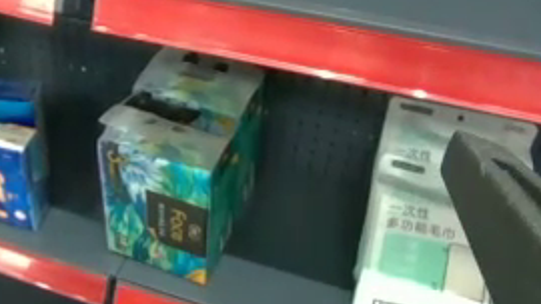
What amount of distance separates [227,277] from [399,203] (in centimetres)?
21.1

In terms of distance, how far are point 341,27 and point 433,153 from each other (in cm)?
35.4

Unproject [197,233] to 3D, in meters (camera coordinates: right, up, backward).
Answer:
(-0.079, -0.088, -0.710)

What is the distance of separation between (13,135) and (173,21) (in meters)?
0.308

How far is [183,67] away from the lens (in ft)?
2.477

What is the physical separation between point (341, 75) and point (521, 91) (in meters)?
0.118

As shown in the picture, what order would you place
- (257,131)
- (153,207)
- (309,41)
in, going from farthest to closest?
(257,131), (153,207), (309,41)

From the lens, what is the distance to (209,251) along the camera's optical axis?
2.385 feet

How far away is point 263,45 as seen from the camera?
503 millimetres

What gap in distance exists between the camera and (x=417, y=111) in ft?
2.721

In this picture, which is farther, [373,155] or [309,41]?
[373,155]

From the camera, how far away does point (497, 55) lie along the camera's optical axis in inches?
18.90

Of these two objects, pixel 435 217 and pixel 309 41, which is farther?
pixel 435 217

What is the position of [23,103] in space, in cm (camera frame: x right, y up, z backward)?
(-28.9, 5.9, -74.3)

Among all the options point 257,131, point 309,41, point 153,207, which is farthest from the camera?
point 257,131

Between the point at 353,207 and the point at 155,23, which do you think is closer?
the point at 155,23

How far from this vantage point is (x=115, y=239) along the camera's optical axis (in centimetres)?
75.7

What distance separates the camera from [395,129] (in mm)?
820

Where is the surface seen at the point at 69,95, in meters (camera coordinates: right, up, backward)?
(-0.285, 0.082, -0.911)

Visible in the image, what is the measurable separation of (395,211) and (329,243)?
110mm

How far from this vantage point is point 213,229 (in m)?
0.721

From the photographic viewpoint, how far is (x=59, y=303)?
3.562ft
